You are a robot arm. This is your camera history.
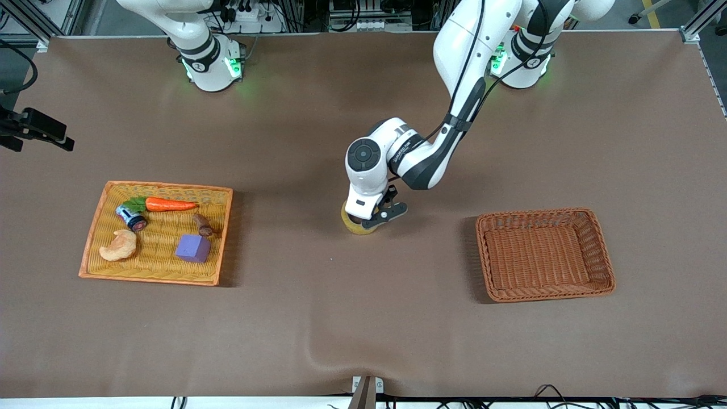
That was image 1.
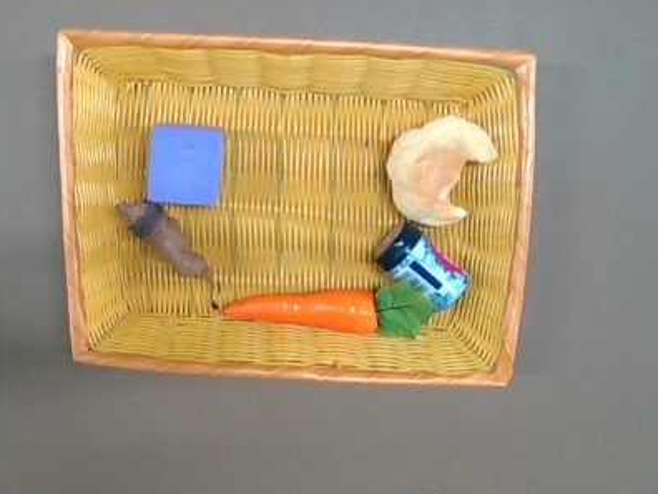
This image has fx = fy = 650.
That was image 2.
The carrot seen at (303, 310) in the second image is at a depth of 0.597 meters.
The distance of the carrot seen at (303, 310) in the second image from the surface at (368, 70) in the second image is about 0.218 meters.
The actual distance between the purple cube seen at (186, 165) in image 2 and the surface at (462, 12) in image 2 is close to 0.284 meters.
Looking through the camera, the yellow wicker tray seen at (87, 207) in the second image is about 0.544 meters away.
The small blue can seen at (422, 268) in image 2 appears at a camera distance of 0.576 meters.
